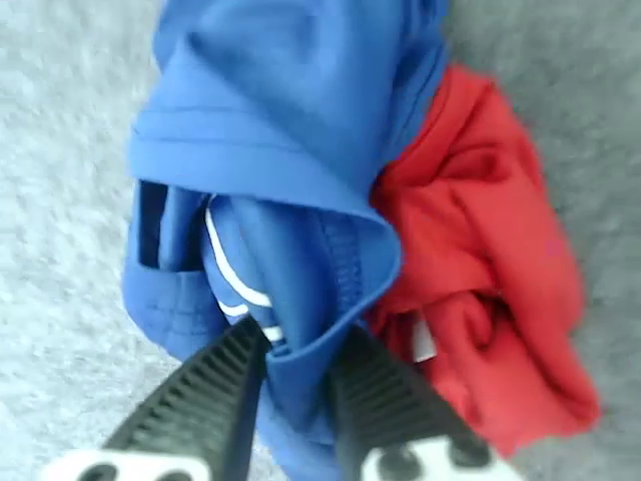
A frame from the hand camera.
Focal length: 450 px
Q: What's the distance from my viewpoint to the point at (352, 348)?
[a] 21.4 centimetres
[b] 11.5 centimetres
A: b
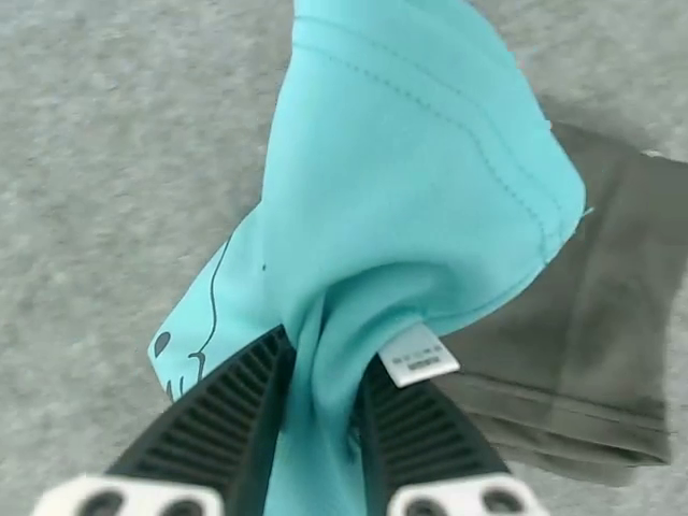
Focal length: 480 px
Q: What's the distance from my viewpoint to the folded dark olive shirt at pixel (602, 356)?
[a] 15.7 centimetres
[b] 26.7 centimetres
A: b
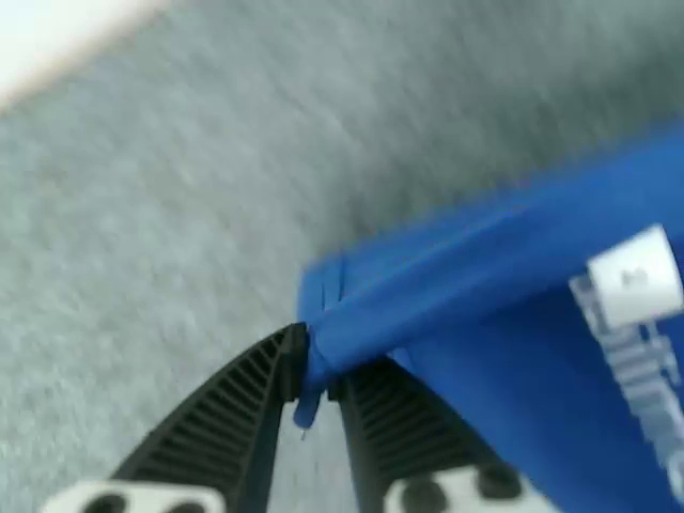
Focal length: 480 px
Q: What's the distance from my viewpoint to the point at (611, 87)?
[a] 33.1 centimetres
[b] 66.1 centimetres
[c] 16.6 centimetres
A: c
